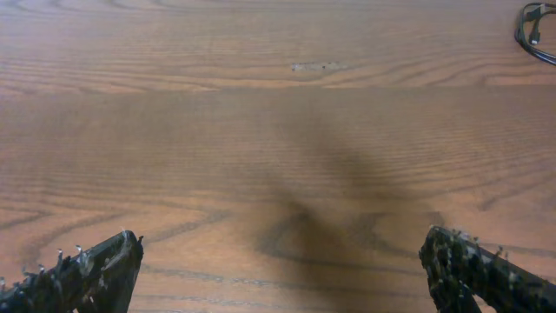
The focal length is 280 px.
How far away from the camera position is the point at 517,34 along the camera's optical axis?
44.1cm

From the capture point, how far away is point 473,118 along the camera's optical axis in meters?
0.353

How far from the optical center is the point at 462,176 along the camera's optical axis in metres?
0.310

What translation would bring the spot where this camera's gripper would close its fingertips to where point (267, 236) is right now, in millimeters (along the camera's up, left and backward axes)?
(-46, 8, -187)

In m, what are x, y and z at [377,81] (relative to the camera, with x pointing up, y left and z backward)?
(0.103, -0.143, -0.394)

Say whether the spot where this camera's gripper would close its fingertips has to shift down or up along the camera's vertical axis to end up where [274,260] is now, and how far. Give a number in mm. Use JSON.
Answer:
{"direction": "down", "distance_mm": 66}

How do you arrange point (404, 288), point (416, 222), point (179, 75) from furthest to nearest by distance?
point (179, 75) → point (416, 222) → point (404, 288)

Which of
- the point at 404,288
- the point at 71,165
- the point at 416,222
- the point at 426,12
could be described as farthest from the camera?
the point at 426,12

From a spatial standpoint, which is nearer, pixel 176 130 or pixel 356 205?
pixel 356 205

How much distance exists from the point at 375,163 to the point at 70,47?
50.7cm

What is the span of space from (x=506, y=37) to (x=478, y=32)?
4.0cm

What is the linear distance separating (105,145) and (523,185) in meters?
0.484

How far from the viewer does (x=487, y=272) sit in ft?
0.219

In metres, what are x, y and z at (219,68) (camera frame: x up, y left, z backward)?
(0.129, 0.083, -0.420)

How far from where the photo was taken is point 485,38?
438mm

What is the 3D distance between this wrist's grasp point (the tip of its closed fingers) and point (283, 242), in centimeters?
19.0

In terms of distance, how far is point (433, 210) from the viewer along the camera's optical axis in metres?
0.290

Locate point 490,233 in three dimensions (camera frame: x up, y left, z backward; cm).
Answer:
(-7.7, -21.2, -27.6)

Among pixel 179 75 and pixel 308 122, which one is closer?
pixel 308 122

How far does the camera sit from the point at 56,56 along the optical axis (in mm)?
448

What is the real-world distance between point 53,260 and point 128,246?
0.868 feet

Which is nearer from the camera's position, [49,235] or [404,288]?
[404,288]

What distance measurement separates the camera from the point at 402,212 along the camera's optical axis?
0.290 metres

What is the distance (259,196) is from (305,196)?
0.050m

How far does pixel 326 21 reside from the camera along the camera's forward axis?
476 millimetres

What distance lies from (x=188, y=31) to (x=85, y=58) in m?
0.167

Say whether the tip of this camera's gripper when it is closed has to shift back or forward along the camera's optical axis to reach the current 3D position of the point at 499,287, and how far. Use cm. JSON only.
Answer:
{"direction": "back", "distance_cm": 3.2}
